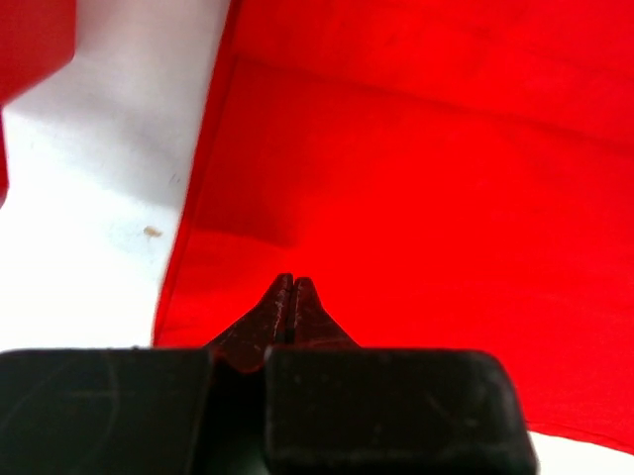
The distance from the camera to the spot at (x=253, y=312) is 10.6 centimetres.
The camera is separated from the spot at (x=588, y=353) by 20.3 centimetres.
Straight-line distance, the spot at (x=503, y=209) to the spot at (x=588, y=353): 11.6 centimetres.
